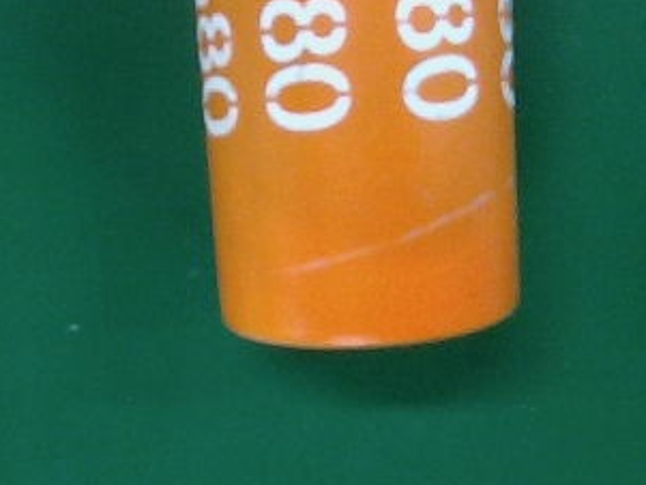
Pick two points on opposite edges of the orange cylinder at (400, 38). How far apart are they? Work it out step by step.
Physical size ≈ 4.5 cm
Edges: (199, 48), (512, 34)
Size in the image = sqrt((512 - 199)^2 + (48 - 34)^2) = 313 px
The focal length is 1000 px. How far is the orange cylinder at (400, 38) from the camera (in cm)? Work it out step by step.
Depth = focal length * physical size / size in the image = 1000 * 4.5 / 313 = 14.4 cm
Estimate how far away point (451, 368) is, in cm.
17.6
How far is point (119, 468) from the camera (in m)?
0.181
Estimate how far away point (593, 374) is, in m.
0.175
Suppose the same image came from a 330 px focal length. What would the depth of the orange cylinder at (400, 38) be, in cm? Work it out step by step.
Depth = focal length * physical size / size in the image = 330 * 4.5 / 313 = 4.7 cm
